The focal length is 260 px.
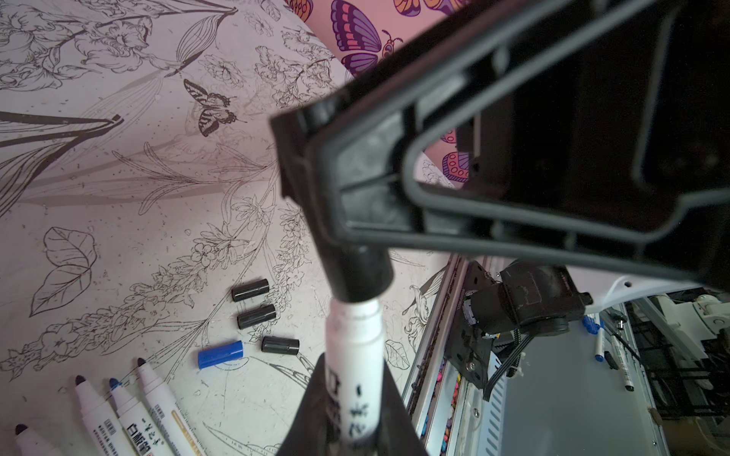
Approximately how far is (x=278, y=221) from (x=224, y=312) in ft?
0.37

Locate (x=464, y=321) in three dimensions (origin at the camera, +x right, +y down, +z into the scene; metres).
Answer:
(0.173, 0.141, 0.390)

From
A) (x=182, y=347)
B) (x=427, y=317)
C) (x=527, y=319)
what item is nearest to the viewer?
(x=182, y=347)

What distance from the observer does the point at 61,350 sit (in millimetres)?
181

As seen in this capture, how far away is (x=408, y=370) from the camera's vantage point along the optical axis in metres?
0.32

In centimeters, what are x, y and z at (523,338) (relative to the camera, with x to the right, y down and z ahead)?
(23.1, 14.4, 34.2)

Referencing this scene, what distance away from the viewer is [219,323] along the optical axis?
9.34 inches

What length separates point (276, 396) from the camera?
235 mm

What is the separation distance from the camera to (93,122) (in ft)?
0.85

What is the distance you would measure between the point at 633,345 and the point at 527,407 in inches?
23.15

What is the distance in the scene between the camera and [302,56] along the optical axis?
0.52 meters

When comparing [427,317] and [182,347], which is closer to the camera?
[182,347]

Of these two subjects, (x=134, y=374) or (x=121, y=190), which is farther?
(x=121, y=190)

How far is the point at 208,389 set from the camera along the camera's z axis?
0.696 ft

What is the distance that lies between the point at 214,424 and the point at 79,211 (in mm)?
203

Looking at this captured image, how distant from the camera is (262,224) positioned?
304mm

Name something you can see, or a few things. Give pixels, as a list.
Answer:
- black cap (361, 272)
- white marker pen (356, 355)

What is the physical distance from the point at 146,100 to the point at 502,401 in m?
0.59
